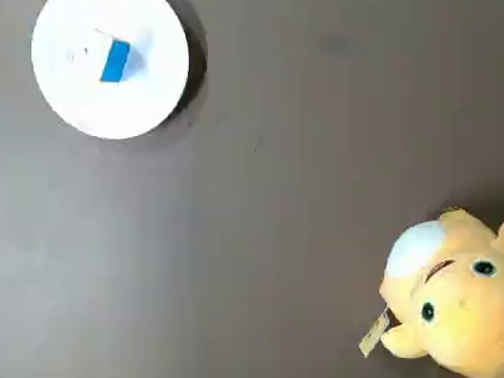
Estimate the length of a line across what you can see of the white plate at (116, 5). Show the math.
True size ≈ 18.3 cm
Edges: (32, 55), (188, 55)
Size in pixels = 188 − 32 = 156 px
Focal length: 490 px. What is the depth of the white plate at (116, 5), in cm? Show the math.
Distance = focal length × true size / size in pixels = 490 × 18.3 / 156 = 57.5 cm
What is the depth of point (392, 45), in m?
0.567
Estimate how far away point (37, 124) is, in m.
0.594
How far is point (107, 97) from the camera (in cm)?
57.5
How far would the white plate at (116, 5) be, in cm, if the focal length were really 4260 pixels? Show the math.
Distance = focal length × true size / size in pixels = 4260 × 18.3 / 156 = 499.7 cm
